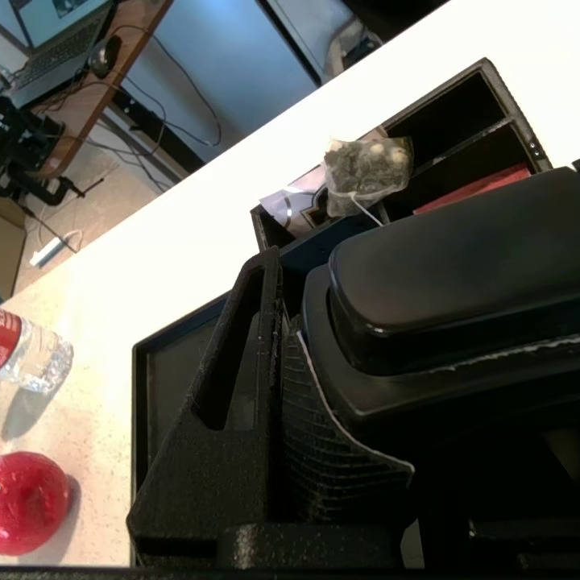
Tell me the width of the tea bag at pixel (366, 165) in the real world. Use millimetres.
46 millimetres
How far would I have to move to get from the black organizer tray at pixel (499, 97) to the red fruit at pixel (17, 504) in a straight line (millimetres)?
436 millimetres
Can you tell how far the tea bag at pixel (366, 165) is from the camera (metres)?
0.282 metres
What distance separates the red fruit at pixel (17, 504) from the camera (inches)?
15.9 inches
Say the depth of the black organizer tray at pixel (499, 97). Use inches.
10.5 inches
